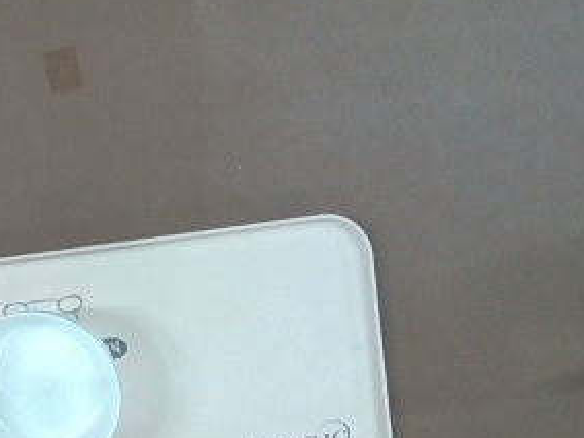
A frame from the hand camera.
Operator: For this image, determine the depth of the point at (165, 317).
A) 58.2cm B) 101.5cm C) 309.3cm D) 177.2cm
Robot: A) 58.2cm
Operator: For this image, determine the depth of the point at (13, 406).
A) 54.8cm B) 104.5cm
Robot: A) 54.8cm
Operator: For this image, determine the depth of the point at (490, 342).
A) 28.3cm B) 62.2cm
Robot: B) 62.2cm
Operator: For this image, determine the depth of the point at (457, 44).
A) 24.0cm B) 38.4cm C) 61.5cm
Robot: C) 61.5cm
